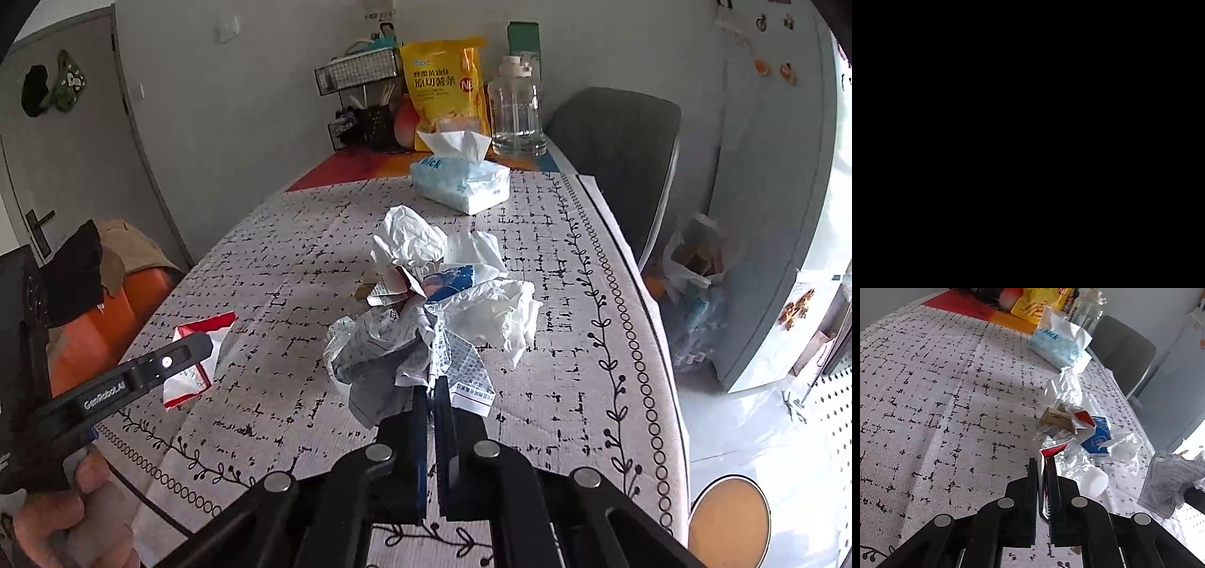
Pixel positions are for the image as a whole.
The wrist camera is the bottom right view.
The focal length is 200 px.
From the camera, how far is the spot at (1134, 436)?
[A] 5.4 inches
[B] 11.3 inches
[B] 11.3 inches
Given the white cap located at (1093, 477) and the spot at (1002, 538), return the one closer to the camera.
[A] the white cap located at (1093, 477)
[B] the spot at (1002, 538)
[B] the spot at (1002, 538)
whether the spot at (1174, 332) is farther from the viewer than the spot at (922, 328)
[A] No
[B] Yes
[B] Yes
